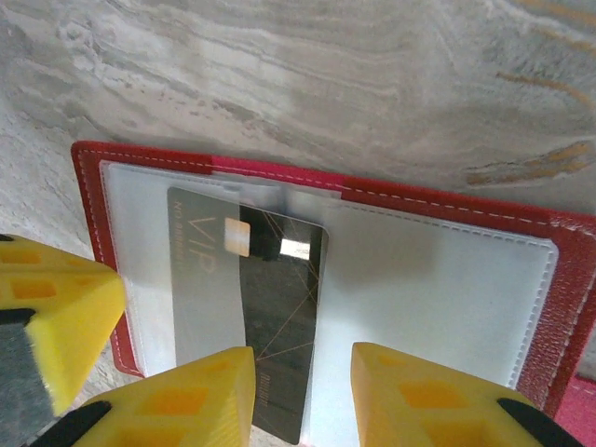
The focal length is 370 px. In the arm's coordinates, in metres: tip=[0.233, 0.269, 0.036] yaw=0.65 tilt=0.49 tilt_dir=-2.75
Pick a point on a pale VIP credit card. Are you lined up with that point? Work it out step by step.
Pale VIP credit card: pixel (224, 241)
Where the gripper would land: (328, 328)
Gap right in the picture: about -0.033 m
Gap up in the picture: about 0.023 m
Picture right, in the arm's axes = (cos(yaw), sin(yaw)) = (cos(0.65), sin(0.65)) = (0.796, 0.605)
Picture up, in the arm's axes = (-sin(yaw), cos(yaw)) = (-0.605, 0.796)
Move = gap right * picture right + gap up * picture up = -0.033 * (0.796, 0.605) + 0.023 * (-0.605, 0.796) = (-0.040, -0.002) m
Goal = tip + move = (0.233, 0.269) + (-0.040, -0.002) = (0.193, 0.267) m
Length of the move = sqrt((-0.040)^2 + (-0.002)^2) = 0.040 m
Lined up (within 0.02 m)? 0.040 >= 0.02, so no
